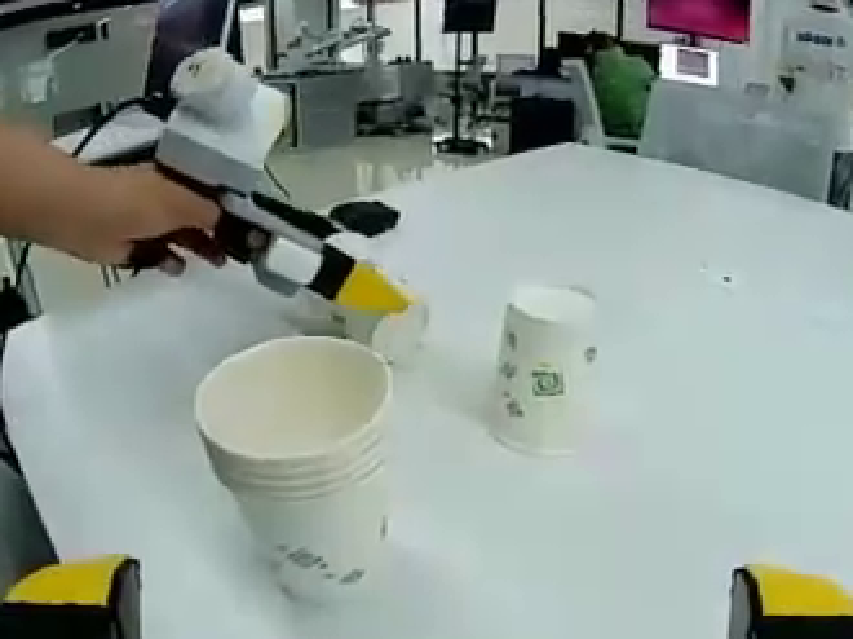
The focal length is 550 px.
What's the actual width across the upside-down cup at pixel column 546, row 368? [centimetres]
5.4 centimetres.
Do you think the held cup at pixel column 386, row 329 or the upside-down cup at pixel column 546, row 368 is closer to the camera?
The upside-down cup.
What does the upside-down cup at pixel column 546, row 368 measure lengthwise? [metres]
0.097 metres.
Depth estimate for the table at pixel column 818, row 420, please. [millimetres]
318 millimetres.
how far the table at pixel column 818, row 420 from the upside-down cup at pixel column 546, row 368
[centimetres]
22.6 centimetres.
